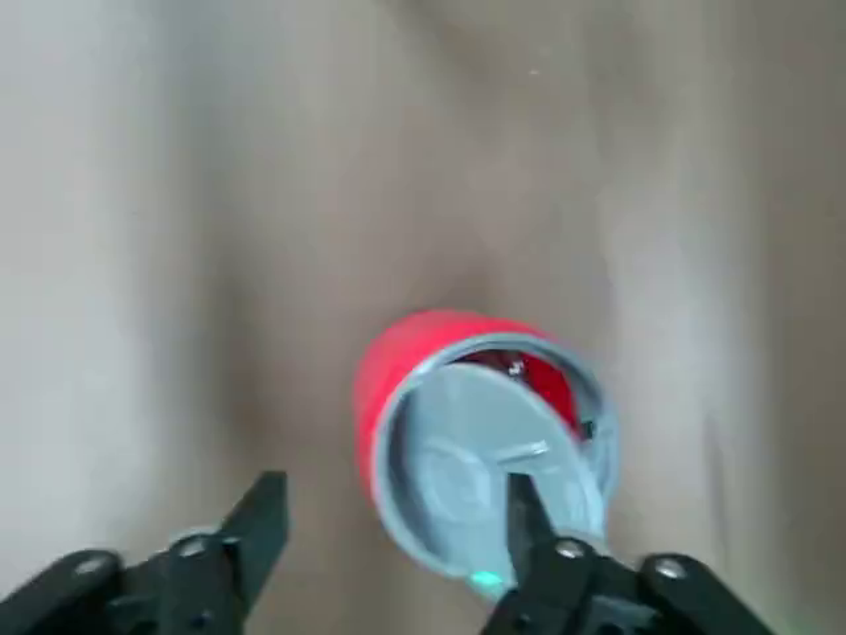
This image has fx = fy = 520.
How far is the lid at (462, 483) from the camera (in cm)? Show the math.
Real size ≈ 12.8 cm
Edge pixels: (388, 526), (562, 426)
Apparent size = √((562 - 388)² + (526 - 426)²) = 201 px
Depth = focal length · real size / apparent size = 520 · 12.8 / 201 = 33.1 cm
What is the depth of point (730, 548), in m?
0.599
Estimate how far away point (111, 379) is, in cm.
48.1
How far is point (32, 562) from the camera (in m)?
0.479
